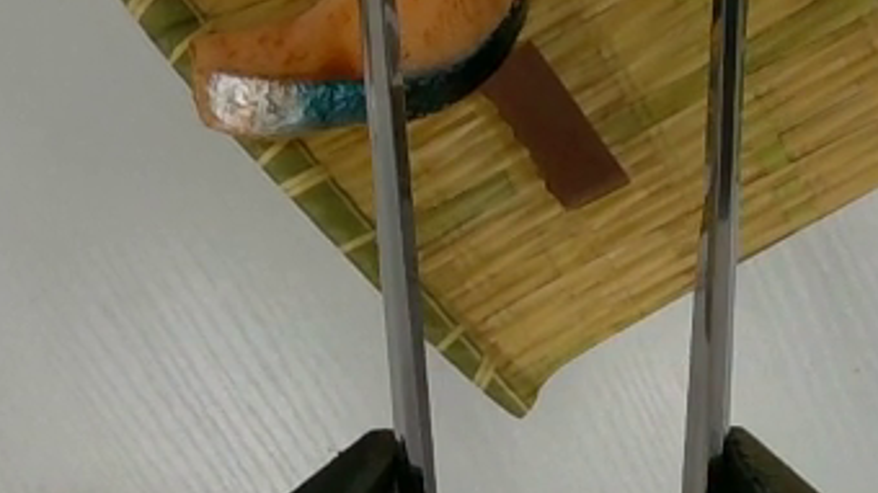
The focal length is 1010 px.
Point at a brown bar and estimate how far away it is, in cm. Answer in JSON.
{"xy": [579, 169], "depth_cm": 21.7}
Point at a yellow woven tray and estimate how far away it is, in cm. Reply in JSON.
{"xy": [866, 76], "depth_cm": 22.1}
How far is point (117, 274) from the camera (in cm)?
26.5
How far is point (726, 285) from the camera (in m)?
0.242
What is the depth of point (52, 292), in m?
0.267
